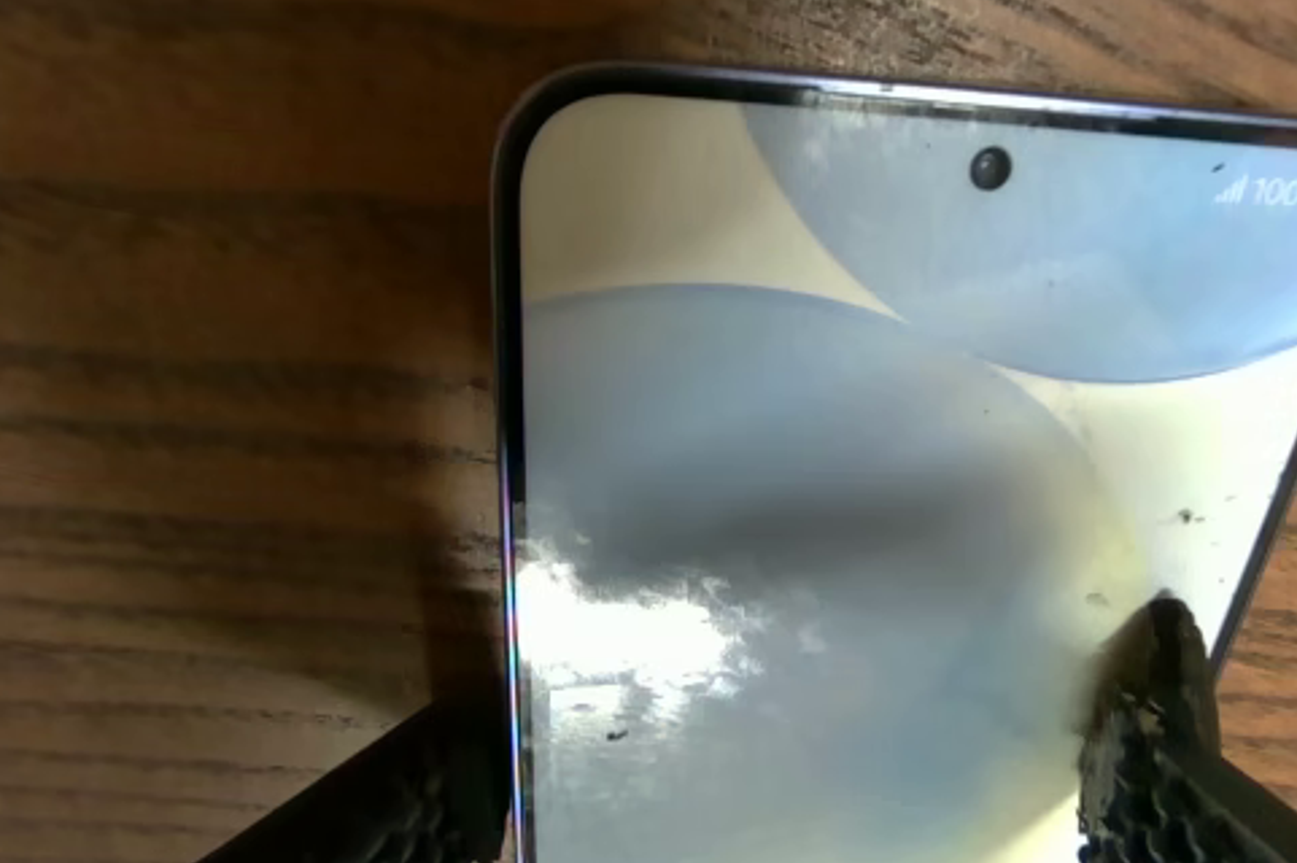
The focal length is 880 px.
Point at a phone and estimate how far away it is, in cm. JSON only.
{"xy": [923, 327], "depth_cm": 7.9}
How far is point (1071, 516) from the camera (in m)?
0.090
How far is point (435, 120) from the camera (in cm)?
7.0
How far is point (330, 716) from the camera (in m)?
0.093
